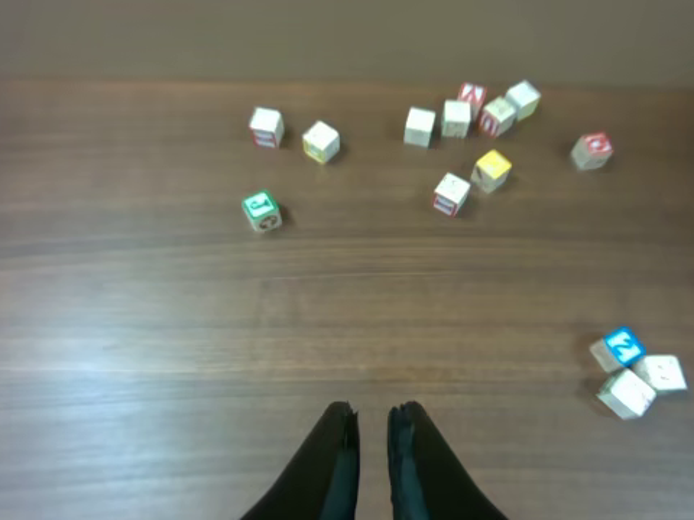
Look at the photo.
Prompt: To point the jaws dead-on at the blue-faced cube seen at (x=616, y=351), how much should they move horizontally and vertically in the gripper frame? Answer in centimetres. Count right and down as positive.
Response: 21.8, 19.3

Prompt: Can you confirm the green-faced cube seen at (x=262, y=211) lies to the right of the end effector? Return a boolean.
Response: false

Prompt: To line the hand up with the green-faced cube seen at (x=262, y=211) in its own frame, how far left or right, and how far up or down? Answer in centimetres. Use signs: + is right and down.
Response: -12.2, 9.4

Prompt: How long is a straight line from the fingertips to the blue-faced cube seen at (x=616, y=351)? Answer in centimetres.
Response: 40.4

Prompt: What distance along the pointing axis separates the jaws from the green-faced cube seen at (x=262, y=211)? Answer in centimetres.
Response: 38.4

